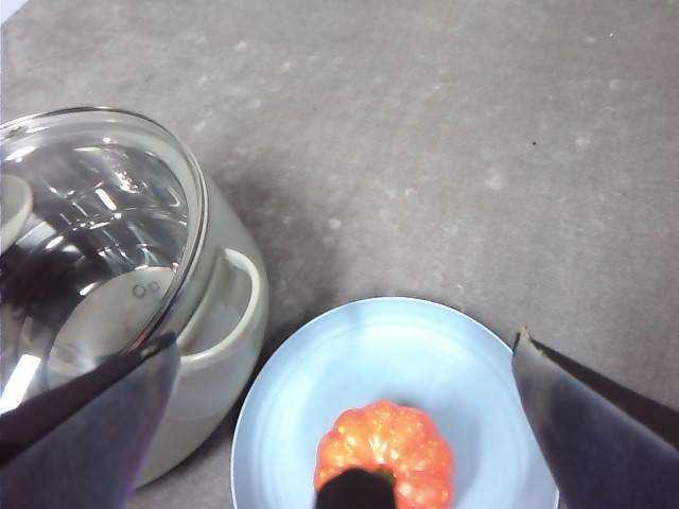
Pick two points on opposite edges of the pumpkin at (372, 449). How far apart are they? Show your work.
Real size: about 7.4 cm
Edge pixels: (322, 439), (453, 467)
Size in the image = sqrt((453 - 322)^2 + (467 - 439)^2) = 134 px
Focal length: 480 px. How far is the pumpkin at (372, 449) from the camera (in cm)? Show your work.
Depth = focal length * real size / size in the image = 480 * 7.4 / 134 = 26.5 cm
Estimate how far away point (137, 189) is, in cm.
36.8
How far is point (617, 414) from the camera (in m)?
0.089
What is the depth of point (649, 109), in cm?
43.0
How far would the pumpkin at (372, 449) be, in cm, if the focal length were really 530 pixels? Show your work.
Depth = focal length * real size / size in the image = 530 * 7.4 / 134 = 29.3 cm
